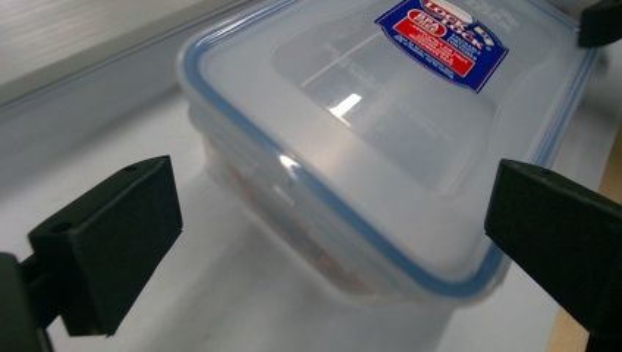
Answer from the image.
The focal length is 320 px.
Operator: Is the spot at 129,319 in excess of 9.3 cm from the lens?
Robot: Yes.
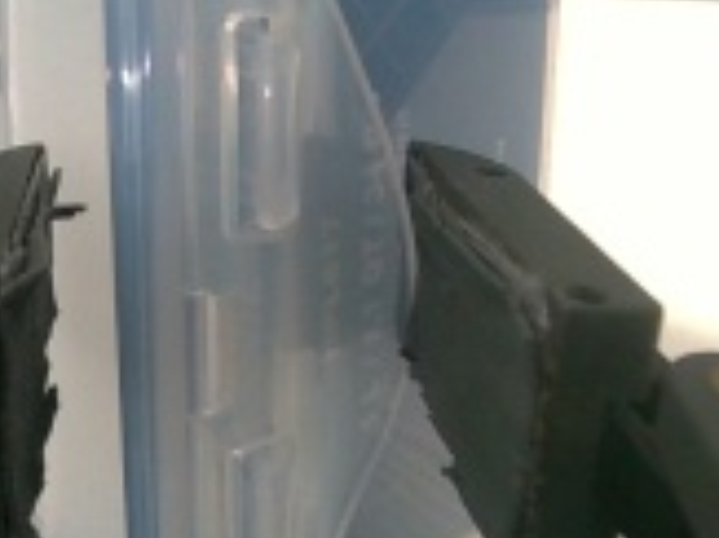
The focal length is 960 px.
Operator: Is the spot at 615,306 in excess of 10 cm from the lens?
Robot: No.
